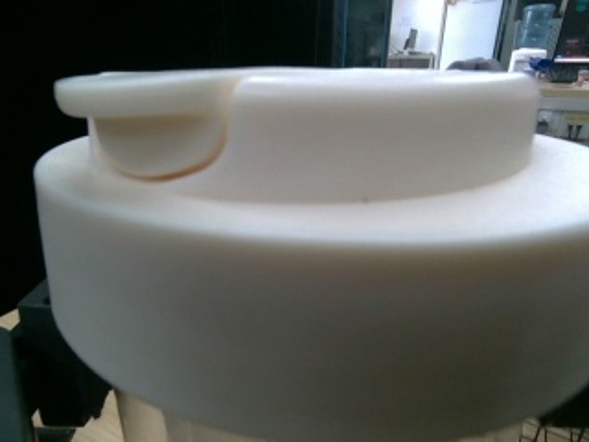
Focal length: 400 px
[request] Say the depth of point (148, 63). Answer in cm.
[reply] 124.1 cm.
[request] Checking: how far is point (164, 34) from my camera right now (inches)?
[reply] 49.6 in.
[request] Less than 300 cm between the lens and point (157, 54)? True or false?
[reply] True.
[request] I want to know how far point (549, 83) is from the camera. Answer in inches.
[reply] 58.6 in.
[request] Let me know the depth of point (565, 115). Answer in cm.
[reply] 133.4 cm.
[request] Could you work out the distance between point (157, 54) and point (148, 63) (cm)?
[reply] 4.8 cm.
